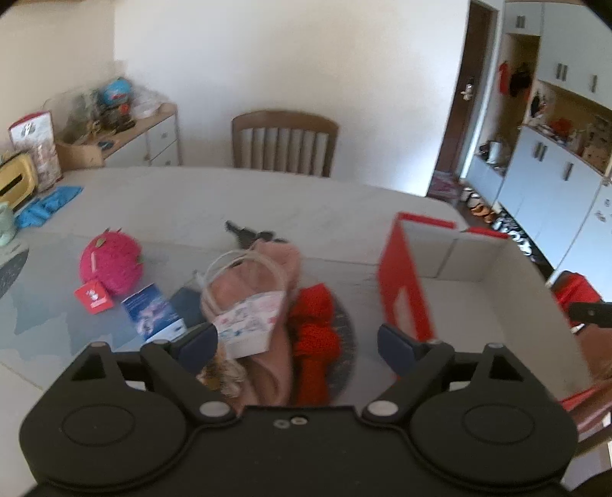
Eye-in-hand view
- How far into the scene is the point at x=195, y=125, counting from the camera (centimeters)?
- 122.2 cm.
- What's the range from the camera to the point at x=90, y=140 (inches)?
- 32.0 in.
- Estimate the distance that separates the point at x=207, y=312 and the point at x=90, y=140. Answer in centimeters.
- 101.3 cm.
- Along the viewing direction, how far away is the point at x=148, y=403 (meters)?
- 0.058 m.
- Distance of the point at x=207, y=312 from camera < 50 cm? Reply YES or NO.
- YES.
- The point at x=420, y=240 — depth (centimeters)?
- 37.6 cm.
